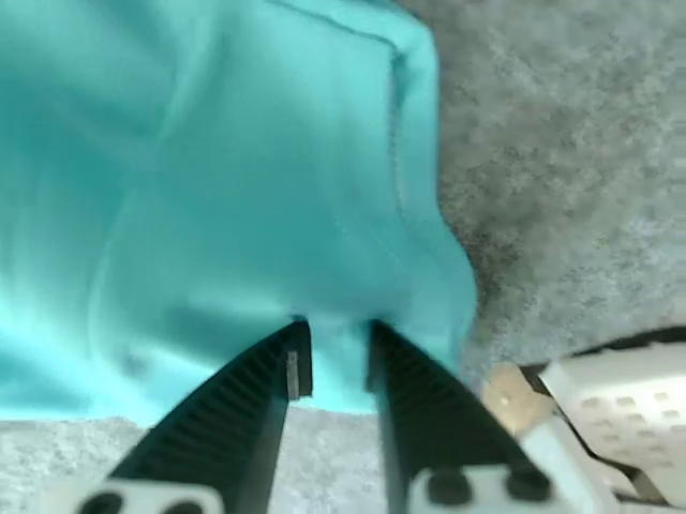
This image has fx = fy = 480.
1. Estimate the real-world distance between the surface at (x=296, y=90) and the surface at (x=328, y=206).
They're about 28mm apart.
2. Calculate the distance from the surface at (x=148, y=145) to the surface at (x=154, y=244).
24mm
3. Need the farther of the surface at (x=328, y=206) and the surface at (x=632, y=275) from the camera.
The farther one is the surface at (x=632, y=275).
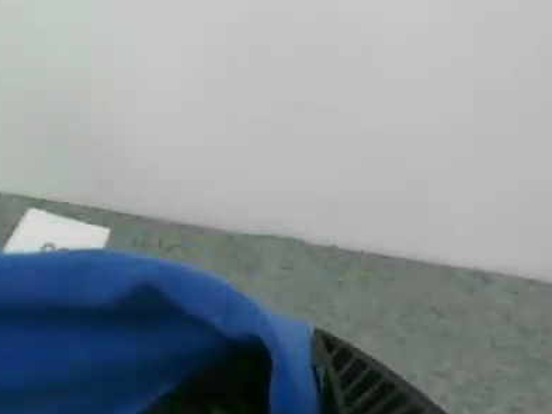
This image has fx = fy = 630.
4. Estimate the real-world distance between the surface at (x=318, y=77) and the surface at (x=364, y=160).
They're about 93mm apart.
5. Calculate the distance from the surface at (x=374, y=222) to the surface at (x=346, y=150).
90mm
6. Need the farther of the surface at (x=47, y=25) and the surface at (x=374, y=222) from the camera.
The farther one is the surface at (x=374, y=222).
